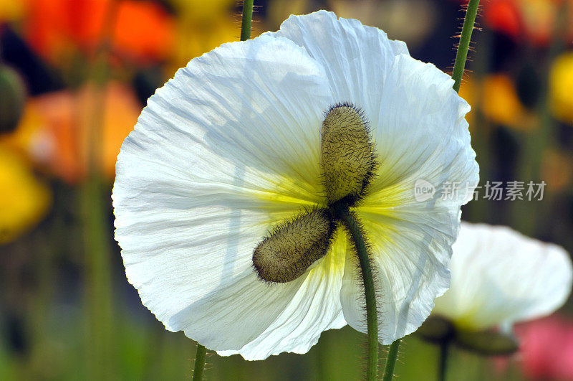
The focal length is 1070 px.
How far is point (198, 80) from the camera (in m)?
0.220
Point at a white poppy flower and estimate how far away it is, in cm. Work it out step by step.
Position in the image: (273, 174)
Edges: (127, 269), (463, 100)
Apparent size = √((463 - 127)² + (269 - 100)²) = 376 px
Actual size ≈ 8.0 cm
Depth = focal length × actual size / apparent size = 1070 × 8.0 / 376 = 22.8 cm
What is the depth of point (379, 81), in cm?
22.6
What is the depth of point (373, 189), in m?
0.235
